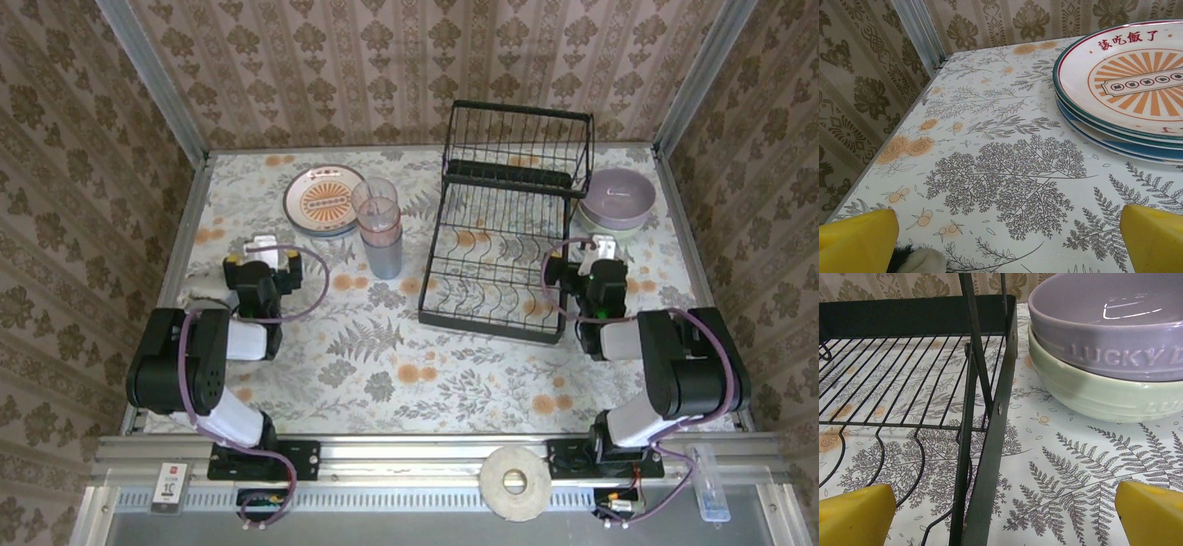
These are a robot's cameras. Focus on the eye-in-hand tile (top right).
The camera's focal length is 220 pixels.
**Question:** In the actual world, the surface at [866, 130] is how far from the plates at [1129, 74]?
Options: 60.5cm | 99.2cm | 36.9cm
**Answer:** 36.9cm

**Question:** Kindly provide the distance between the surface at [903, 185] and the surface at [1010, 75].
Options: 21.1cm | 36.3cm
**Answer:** 21.1cm

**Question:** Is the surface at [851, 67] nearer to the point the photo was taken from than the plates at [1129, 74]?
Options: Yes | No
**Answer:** No

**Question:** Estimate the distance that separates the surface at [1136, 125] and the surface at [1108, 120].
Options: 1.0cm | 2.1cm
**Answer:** 2.1cm

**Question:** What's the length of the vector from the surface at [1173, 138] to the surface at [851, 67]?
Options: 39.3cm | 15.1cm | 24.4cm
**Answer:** 39.3cm

